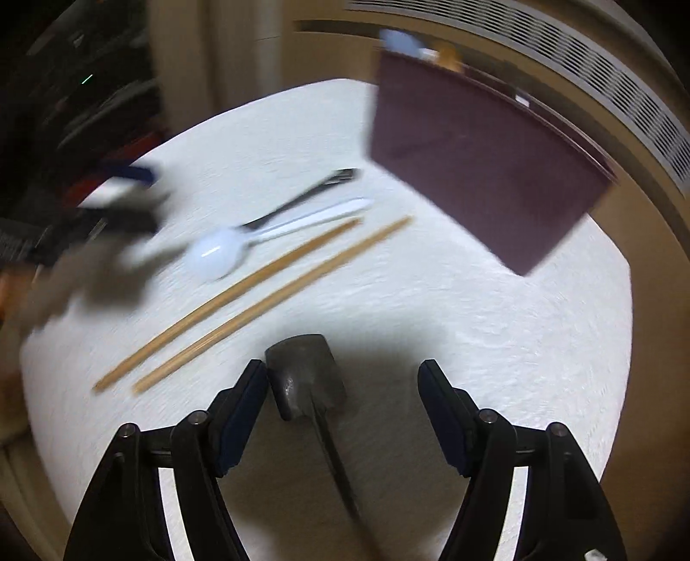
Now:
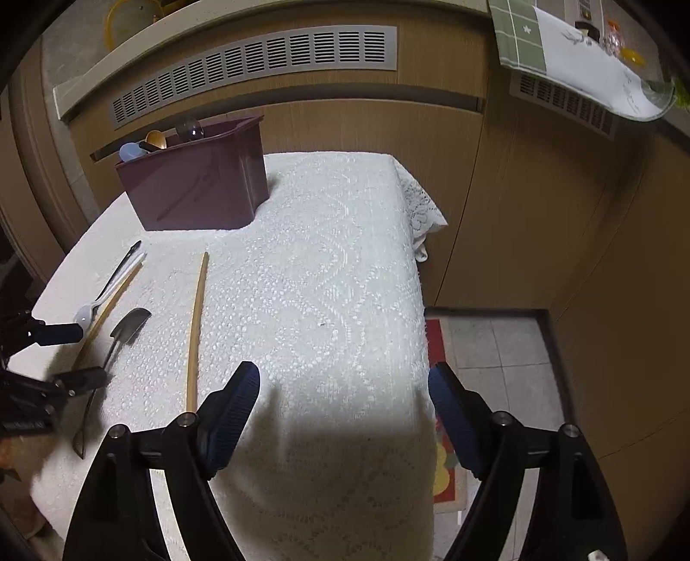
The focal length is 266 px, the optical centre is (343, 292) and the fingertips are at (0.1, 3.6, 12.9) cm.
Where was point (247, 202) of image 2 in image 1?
[542, 252]
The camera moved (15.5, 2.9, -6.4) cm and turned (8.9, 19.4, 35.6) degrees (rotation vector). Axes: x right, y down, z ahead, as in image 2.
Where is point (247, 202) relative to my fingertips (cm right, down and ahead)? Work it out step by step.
Match in image 1: (542, 252)
Lens distortion: too large to triangulate
Depth ~ 25.2 cm
Right of the camera ~ -10.0 cm
Down from the camera ~ -9.3 cm
From the fingertips = (right, down, depth) - fingertips = (-10.0, -9.3, 25.2) - (0.1, 3.6, 12.9) = (-10.1, -12.9, 12.3) cm
Between the fingers? no
